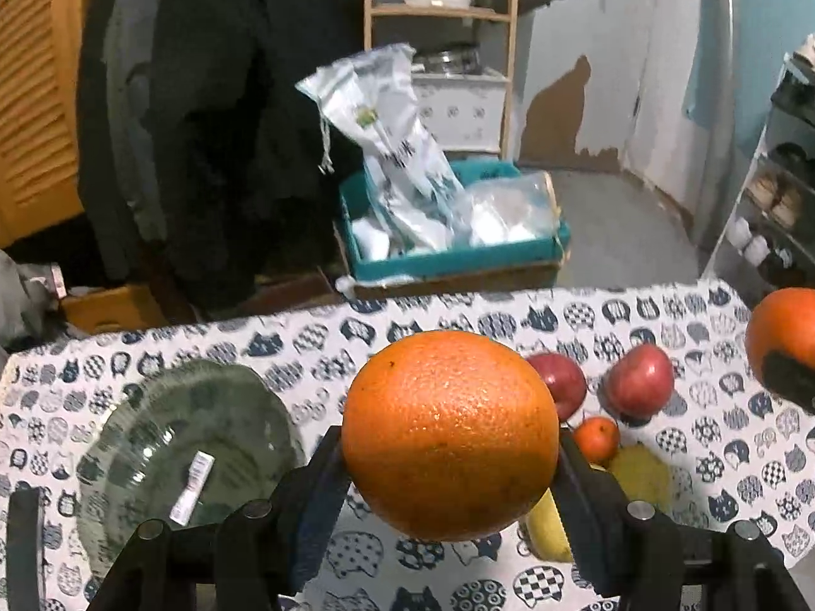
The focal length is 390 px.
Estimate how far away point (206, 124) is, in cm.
39.3
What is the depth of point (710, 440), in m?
0.34
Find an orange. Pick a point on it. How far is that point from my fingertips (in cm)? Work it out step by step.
Where the fingertips would meet: pixel (445, 433), depth ~ 13.1 cm
Orange: pixel (449, 434), depth ~ 8.9 cm
Forward = object depth - fingertip depth = 8.9 - 13.1 = -4.2 cm
Right of the fingertips ~ 0.1 cm
Down from the fingertips ~ -1.1 cm
Distance = sqrt(forward**2 + right**2 + down**2) = sqrt((-4.2)**2 + 0.1**2 + (-1.1)**2) = 4.3 cm
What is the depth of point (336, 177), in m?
0.60
